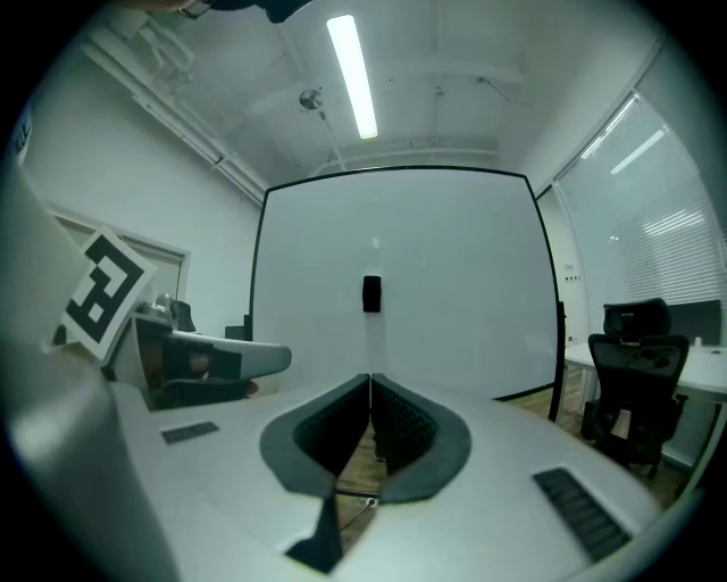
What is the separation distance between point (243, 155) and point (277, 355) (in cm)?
283.2

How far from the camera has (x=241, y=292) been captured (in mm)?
2129

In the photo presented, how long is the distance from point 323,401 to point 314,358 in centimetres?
50.7

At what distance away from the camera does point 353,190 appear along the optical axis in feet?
1.93

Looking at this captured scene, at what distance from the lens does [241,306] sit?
212.3 centimetres

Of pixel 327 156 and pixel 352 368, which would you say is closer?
pixel 352 368

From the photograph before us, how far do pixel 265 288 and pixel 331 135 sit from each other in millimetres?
2406

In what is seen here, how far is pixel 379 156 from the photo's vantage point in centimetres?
216.7

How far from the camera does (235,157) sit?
1326mm

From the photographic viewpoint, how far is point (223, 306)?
1827mm

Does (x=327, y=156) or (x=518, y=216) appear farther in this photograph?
(x=327, y=156)

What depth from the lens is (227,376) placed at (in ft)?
0.28

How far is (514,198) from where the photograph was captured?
50.1 centimetres

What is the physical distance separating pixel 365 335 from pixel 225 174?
2437 mm

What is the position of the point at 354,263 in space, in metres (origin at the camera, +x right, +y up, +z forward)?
(-0.036, 0.083, 0.547)

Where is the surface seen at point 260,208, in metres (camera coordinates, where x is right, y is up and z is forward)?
(-1.696, 1.295, 2.365)

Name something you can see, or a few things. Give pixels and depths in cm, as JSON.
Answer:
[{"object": "eraser", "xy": [372, 293], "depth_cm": 49.7}]

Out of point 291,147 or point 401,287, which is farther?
point 291,147
